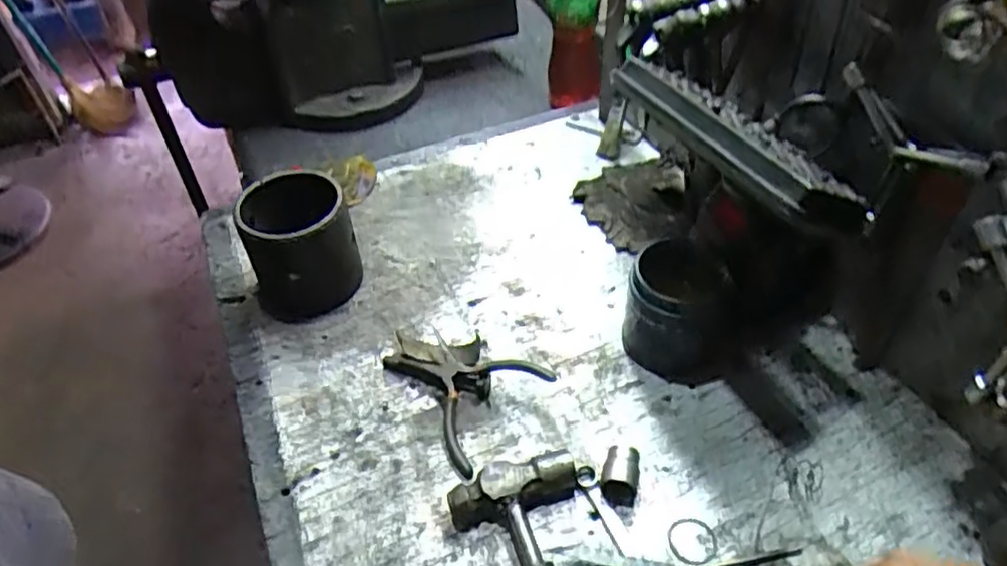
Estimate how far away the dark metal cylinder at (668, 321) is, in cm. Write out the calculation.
Edge pixels: (676, 237), (676, 384)
Physical size ≈ 14.0 cm
Size in pixels = 384 − 237 = 147 px
Focal length ≈ 690 px
Distance = focal length × physical size / size in pixels = 690 × 14.0 / 147 = 65.7 cm
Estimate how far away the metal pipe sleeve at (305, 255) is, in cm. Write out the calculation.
Edge pixels: (277, 172), (322, 315)
Physical size ≈ 15.9 cm
Size in pixels = √((322 − 277)² + (315 − 172)²) = 150 px
Distance = focal length × physical size / size in pixels = 690 × 15.9 / 150 = 73.1 cm
